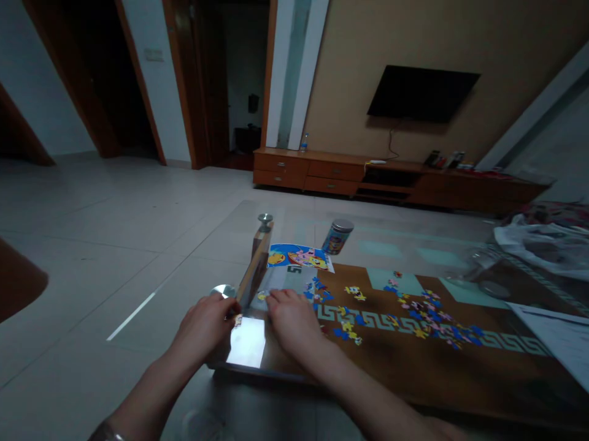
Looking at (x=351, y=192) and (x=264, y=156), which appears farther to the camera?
(x=351, y=192)

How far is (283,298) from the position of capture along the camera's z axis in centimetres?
31.6

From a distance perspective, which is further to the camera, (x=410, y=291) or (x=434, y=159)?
(x=434, y=159)

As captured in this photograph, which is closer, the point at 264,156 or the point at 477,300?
the point at 477,300

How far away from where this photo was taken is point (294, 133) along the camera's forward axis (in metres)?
1.738

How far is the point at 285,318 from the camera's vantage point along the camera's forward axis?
0.902ft

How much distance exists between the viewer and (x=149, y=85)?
5.086 feet

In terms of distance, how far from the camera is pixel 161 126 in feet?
5.872

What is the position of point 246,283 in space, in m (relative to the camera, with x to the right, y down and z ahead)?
(-0.122, 0.211, 0.479)

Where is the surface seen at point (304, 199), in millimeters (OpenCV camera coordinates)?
(89, -260, 1797)

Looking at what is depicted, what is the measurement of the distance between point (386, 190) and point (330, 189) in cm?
45.7

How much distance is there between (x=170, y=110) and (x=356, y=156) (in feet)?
5.910

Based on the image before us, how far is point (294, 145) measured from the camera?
1.806 meters

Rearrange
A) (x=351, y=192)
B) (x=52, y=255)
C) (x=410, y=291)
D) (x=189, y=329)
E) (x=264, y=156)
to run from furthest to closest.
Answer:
(x=351, y=192)
(x=264, y=156)
(x=52, y=255)
(x=410, y=291)
(x=189, y=329)

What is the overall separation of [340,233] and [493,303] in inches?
15.07

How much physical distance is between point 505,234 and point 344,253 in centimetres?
54.8

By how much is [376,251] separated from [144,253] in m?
1.119

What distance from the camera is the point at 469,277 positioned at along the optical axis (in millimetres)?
498

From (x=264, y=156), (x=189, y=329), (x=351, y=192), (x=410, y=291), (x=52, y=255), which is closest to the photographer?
(x=189, y=329)

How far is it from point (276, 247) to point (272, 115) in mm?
1740

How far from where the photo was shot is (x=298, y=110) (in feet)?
5.342

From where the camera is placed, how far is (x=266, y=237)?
0.672 m

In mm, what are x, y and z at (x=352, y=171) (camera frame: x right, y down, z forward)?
(479, -541, 1618)
